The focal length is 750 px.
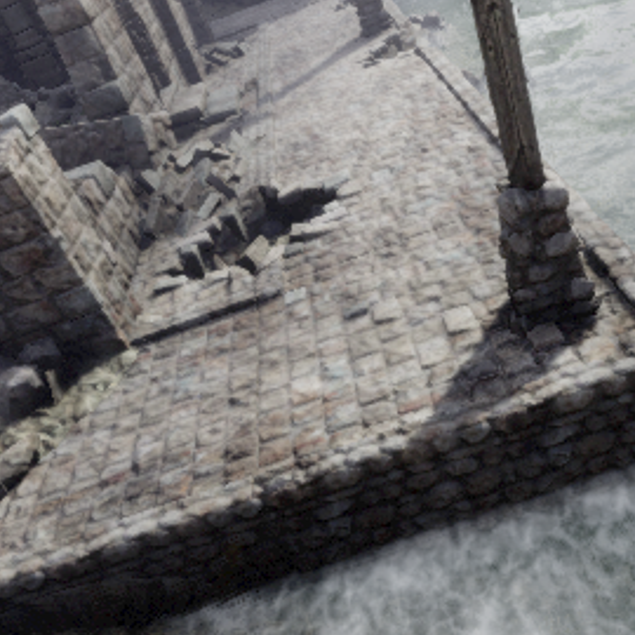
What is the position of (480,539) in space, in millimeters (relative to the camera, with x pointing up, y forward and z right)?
(-2060, 6584, 1514)

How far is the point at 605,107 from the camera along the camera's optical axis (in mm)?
15913

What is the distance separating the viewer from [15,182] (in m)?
8.53

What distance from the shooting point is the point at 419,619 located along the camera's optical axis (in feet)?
20.2

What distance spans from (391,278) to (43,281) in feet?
13.0

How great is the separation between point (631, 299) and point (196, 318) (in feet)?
17.0

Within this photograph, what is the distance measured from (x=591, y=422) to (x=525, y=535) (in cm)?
133

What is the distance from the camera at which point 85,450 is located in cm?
801

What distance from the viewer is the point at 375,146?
1283 centimetres

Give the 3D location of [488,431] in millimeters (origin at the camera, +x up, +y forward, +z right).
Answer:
(-958, 5995, 1415)

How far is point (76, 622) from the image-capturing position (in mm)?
6680

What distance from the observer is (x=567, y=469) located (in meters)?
6.24

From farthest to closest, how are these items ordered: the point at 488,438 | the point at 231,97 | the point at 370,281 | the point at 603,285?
the point at 231,97
the point at 370,281
the point at 603,285
the point at 488,438

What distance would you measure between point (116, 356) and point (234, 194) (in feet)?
15.1

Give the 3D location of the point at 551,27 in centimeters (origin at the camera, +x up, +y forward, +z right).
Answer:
(816, 2245, 684)

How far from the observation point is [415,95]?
14.5 m

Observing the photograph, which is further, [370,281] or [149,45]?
[149,45]

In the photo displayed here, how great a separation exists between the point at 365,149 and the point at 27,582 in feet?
28.8

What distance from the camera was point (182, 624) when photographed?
21.9 feet

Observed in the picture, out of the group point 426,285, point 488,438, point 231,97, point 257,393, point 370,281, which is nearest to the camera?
point 488,438

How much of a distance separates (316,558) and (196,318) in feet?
12.9

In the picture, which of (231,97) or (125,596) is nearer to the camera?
(125,596)

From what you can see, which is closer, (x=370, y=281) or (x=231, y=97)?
(x=370, y=281)
